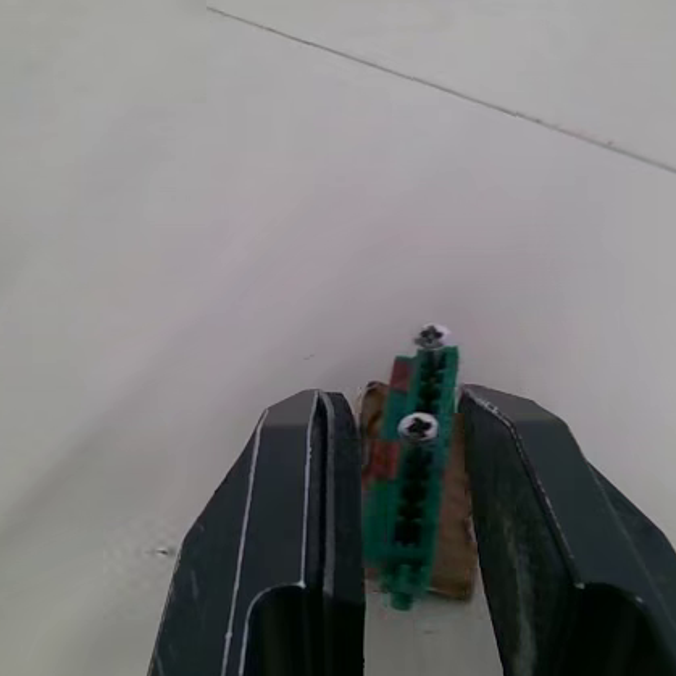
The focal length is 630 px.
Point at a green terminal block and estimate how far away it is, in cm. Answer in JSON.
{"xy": [412, 450], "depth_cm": 9.9}
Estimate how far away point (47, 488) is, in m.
0.13
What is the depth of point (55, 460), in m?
0.13
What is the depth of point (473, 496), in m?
0.09
